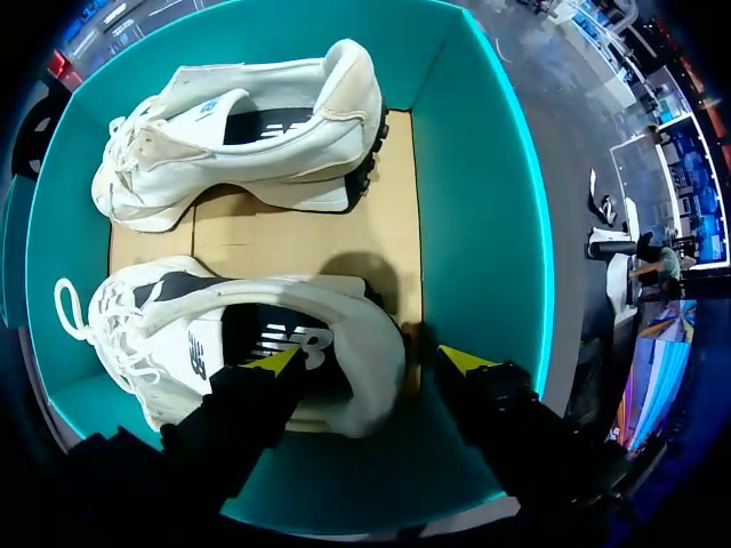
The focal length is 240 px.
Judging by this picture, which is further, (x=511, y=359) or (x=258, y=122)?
(x=258, y=122)

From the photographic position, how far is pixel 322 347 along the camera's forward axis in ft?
0.48

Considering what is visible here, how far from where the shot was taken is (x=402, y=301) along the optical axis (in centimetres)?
20.5

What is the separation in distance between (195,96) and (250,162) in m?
0.08

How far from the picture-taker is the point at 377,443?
0.14m

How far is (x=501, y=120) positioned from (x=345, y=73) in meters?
0.08

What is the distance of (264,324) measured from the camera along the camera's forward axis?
142 mm

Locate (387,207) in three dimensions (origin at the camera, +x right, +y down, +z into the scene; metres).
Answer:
(0.015, -0.049, 0.208)

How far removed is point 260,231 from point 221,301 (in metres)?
0.11

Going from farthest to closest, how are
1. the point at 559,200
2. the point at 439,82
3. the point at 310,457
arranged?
the point at 559,200
the point at 439,82
the point at 310,457

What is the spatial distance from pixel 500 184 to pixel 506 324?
6.6 centimetres

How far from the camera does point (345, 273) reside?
19.9cm

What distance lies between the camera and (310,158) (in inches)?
4.74

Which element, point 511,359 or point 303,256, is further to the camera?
point 303,256

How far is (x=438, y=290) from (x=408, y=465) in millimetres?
129

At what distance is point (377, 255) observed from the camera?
0.20m

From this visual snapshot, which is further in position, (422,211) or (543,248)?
(422,211)

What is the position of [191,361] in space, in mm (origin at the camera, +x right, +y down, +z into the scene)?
(-91, 50, 91)

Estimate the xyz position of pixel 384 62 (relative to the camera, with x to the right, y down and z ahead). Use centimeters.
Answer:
(1.1, -16.2, 14.6)

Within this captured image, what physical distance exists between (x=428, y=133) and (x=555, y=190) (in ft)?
0.74

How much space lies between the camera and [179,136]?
0.270 ft

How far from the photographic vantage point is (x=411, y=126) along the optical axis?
217 millimetres

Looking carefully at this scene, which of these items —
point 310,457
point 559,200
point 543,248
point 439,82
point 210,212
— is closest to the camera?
point 543,248
